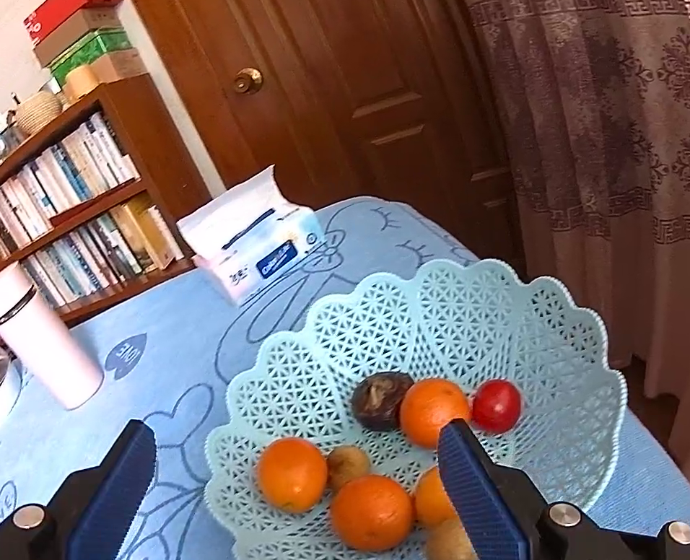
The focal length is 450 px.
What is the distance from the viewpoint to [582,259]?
78.9 centimetres

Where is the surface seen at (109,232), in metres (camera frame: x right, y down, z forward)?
(-0.669, -0.147, 1.141)

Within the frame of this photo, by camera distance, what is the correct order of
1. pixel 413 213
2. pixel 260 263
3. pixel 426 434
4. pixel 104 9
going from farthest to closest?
pixel 104 9, pixel 413 213, pixel 260 263, pixel 426 434

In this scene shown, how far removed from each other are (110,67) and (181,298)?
0.790m

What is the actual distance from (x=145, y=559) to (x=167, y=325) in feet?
0.951

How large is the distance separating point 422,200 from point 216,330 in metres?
0.893

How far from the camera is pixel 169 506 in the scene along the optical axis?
0.830 feet

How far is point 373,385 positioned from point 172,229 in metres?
0.959

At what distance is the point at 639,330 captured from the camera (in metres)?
0.849

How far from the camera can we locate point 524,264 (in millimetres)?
1256

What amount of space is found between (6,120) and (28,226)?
14.13 inches

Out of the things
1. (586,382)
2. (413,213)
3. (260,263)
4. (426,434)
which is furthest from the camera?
(413,213)

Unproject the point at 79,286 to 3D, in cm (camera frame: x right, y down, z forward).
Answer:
(-85.6, 1.1, 125.4)

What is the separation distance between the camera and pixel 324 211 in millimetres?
558

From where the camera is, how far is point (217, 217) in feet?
1.479

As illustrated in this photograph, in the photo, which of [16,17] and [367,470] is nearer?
[367,470]

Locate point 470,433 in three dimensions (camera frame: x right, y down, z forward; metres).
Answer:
(0.031, 0.036, 0.101)

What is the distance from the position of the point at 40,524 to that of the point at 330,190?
118.7 centimetres

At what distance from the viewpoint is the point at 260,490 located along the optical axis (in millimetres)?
216

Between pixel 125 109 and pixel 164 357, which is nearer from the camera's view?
pixel 164 357

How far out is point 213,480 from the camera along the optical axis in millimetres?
201

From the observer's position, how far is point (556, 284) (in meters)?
0.221

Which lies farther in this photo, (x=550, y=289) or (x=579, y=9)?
(x=579, y=9)
